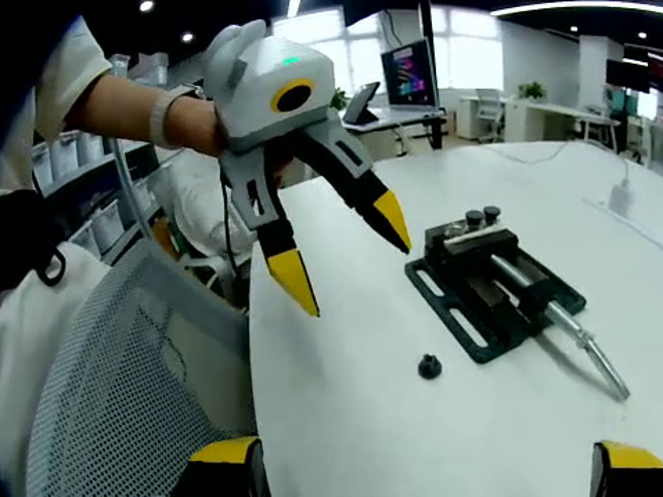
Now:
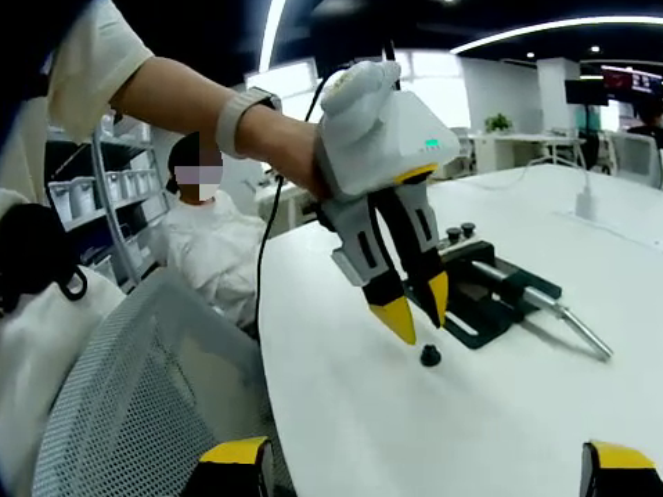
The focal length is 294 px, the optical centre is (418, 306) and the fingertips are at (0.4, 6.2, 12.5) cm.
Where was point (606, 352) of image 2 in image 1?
[624, 393]
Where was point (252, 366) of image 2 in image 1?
[241, 347]
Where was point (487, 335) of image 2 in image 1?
[497, 348]
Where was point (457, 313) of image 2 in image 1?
[466, 314]
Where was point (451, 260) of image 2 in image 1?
[467, 251]
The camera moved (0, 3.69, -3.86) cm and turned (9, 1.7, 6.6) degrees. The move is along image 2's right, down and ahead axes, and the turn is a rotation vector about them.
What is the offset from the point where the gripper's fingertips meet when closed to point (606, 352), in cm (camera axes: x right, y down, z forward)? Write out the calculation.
Same point in image 1: (624, 393)
Lens distortion: too large to triangulate
Depth by eye ≈ 21.6 cm
Right of the camera ≈ 16.4 cm
Down from the camera ≈ 4.0 cm
Offset = (right, down, depth) − fingertips = (16.4, 4.0, 21.6) − (0.4, 6.2, 12.5) = (16.0, -2.2, 9.1) cm
Would the fingertips close on that exact spot? no
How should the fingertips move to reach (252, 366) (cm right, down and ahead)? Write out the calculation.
Same point in image 1: (241, 347)
Lens distortion: large, but it mostly cancels out here
Without the rotation = (241, 347) rotated by (-9, -1.7, -6.6) degrees = (230, 419)
Disparity in y = 419 − 366 = 53 px
Pixels from centre = 419 − 306 = 113 px
Depth = (focal length × move down − pixels from centre × move ahead) / disparity = (294 × 3.69 − 113 × (-3.86)) / 53 = (1084.86 − (-436.18)) / 53 = 1521.04 / 53 = 28.7 cm
Right of the camera ≈ -18.6 cm
Down from the camera ≈ 6.7 cm
Offset = (right, down, depth) − fingertips = (-18.6, 6.7, 28.7) − (0.4, 6.2, 12.5) = (-19.0, 0.5, 16.2) cm
Would the fingertips close on that exact spot? no
